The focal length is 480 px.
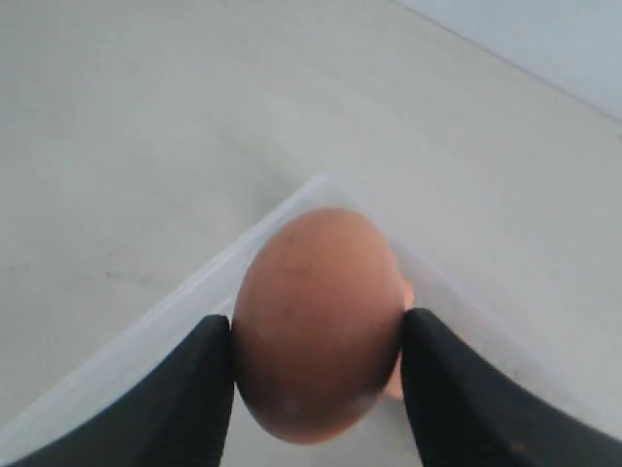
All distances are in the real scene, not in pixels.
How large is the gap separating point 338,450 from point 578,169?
264 millimetres

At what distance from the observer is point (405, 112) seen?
15.56 inches

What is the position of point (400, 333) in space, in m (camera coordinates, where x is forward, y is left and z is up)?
(0.113, -0.022, -0.028)

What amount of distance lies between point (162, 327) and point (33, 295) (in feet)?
0.34

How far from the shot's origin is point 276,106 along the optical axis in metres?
0.41

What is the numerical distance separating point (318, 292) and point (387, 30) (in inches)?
15.19

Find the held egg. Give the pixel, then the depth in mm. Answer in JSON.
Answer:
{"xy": [319, 325], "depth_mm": 97}

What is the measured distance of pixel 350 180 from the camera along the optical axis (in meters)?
0.37

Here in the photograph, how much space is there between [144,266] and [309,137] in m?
0.16

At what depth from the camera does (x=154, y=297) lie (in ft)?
1.14

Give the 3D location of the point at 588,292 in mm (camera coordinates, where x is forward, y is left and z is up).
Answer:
(324, -187, -52)

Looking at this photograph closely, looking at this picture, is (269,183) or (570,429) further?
(269,183)

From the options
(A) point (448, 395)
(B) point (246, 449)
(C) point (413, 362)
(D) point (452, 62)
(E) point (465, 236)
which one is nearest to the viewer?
(A) point (448, 395)

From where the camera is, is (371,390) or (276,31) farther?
(276,31)

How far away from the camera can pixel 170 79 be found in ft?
1.41

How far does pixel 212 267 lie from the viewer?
35.2cm

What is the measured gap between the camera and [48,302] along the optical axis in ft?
1.16

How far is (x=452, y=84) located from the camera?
0.40 meters
